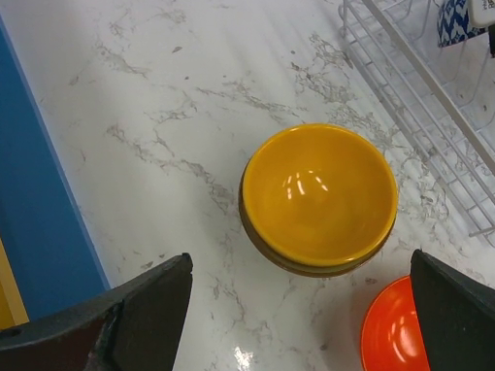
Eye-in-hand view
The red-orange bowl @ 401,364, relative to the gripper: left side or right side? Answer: Right.
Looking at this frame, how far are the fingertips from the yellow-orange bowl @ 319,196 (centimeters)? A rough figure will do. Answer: 16 centimeters.
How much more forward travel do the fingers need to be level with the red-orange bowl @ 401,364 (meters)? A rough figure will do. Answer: 0.02 meters.
